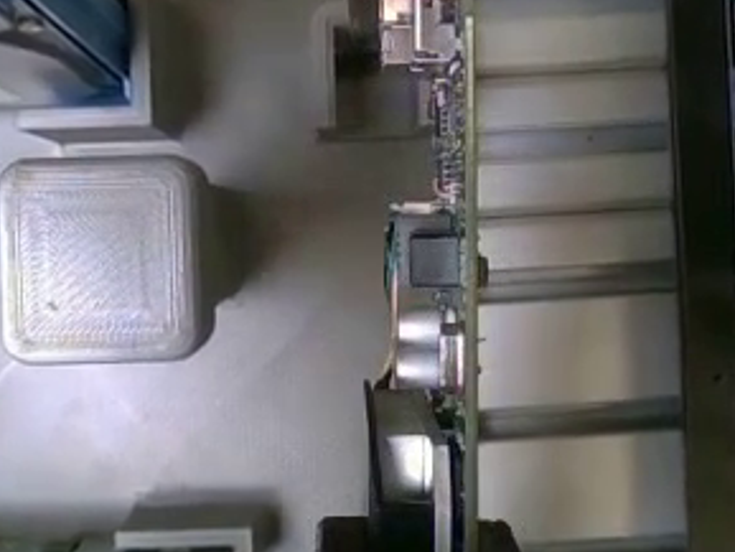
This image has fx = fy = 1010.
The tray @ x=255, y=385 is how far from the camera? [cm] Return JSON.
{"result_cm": 27.9}
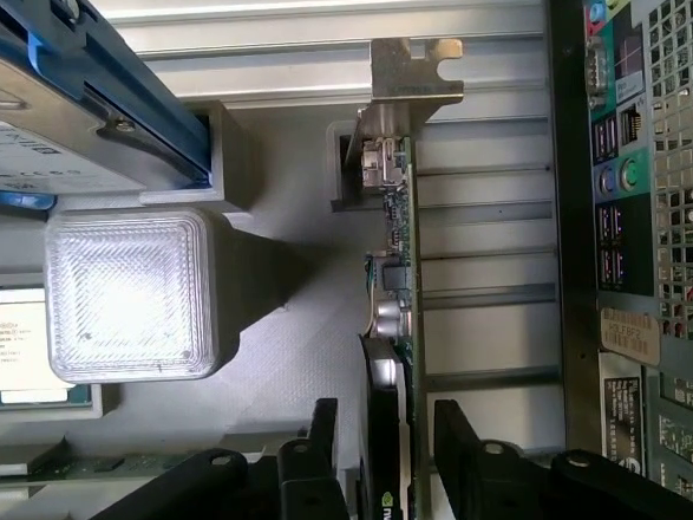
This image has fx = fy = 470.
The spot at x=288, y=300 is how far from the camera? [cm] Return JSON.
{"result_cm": 21.3}
